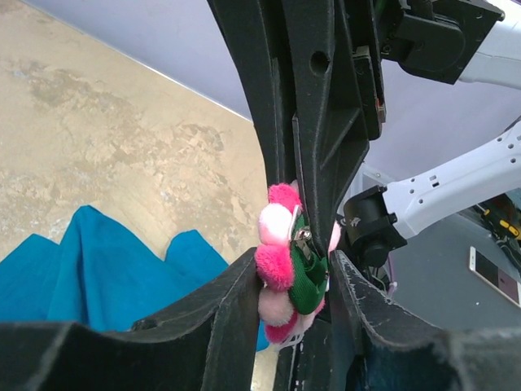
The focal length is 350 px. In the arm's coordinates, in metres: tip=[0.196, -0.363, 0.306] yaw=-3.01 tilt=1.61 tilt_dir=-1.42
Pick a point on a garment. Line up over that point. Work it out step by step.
Garment: pixel (92, 280)
Spot straight below the gripper: (296, 255)
Error right in the picture ≈ -0.095 m
Error up in the picture ≈ 0.076 m (measured in the arm's xy plane; from this camera angle, the point appears below the landing spot)
Picture right, in the arm's axes = (cos(yaw), sin(yaw)) = (cos(-3.01), sin(-3.01)) = (-0.991, -0.131)
Picture up, in the arm's axes = (-sin(yaw), cos(yaw)) = (0.131, -0.991)
Move = error right × picture right + error up × picture up = -0.095 × (-0.991, -0.131) + 0.076 × (0.131, -0.991) = (0.104, -0.063) m
Target = tip + move = (0.196, -0.363) + (0.104, -0.063) = (0.300, -0.426) m
Distance to move = √(0.104² + (-0.063)²) = 0.122 m
Lined up before the move (within 0.02 m)? 0.122 ≥ 0.02, so no
